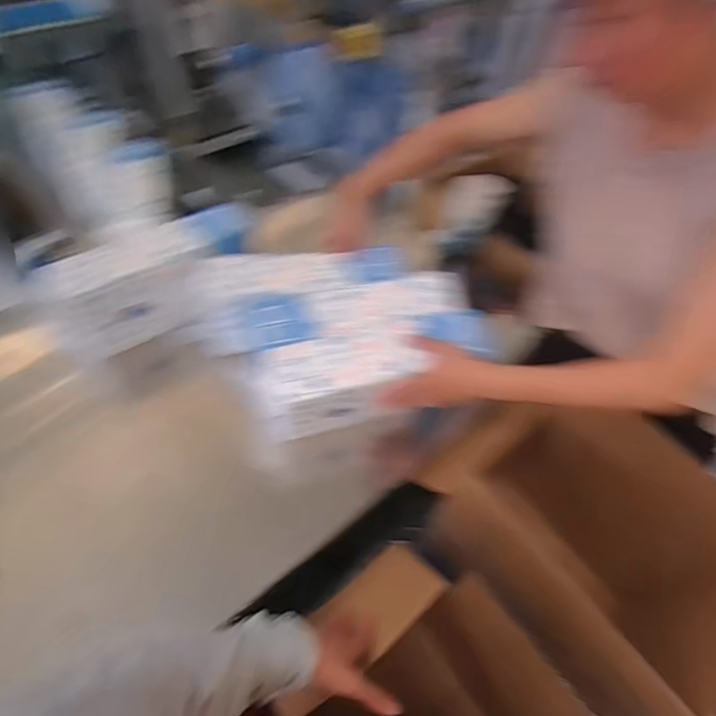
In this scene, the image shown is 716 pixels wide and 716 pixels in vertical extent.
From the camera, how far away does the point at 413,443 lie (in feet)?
2.66

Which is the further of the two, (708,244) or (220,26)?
(220,26)

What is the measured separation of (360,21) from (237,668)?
1525mm

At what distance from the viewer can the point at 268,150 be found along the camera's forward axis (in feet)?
7.29

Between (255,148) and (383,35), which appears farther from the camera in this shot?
(255,148)

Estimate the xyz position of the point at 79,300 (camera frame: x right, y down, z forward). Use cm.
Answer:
(-43.4, -9.0, 70.5)

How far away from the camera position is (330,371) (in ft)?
2.04

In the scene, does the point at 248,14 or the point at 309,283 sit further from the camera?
the point at 248,14

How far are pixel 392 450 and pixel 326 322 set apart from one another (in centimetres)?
27.1

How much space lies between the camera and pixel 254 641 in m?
0.41

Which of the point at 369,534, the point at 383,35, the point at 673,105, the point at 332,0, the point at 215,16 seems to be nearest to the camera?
the point at 673,105

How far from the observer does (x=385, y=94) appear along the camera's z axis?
55.37 inches

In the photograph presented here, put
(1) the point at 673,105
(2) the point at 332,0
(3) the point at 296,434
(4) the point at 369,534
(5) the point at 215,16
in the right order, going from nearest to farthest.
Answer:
(1) the point at 673,105 → (3) the point at 296,434 → (4) the point at 369,534 → (2) the point at 332,0 → (5) the point at 215,16

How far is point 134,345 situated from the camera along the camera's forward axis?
31.10 inches

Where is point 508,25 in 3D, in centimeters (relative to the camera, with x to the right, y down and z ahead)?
(35.8, -79.5, 108.0)

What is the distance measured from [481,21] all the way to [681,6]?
2.986ft

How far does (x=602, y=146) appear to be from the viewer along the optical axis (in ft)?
1.73

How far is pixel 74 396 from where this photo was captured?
31.48 inches

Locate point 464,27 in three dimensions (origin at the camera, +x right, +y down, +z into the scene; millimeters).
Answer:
(264, -823, 1127)

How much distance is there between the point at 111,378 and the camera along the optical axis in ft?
2.67

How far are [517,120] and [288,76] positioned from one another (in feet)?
5.39

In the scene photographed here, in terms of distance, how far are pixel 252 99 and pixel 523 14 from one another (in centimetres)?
137.8

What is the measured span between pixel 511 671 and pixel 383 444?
0.46 meters
